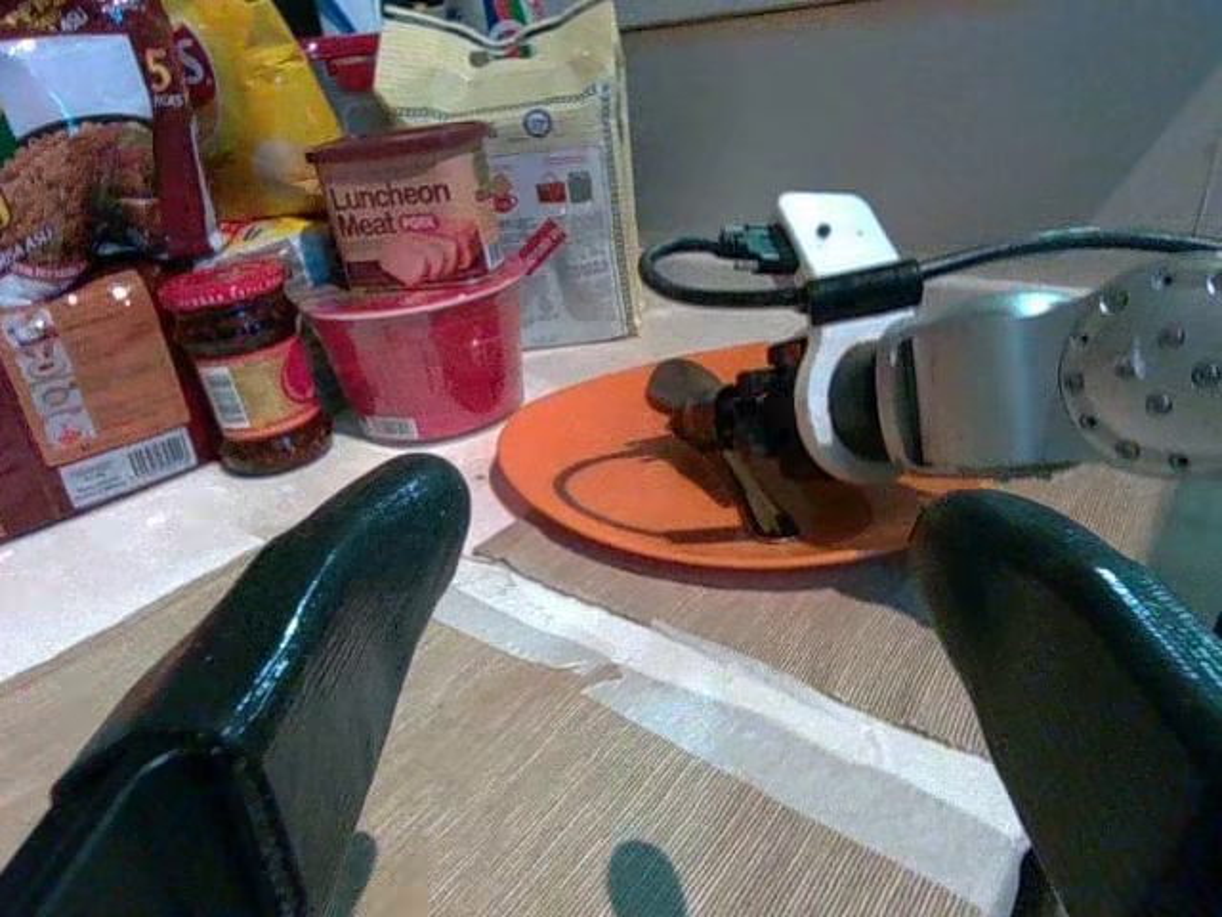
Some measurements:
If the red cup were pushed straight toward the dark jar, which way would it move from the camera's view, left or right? Left.
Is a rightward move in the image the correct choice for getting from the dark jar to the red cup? Yes.
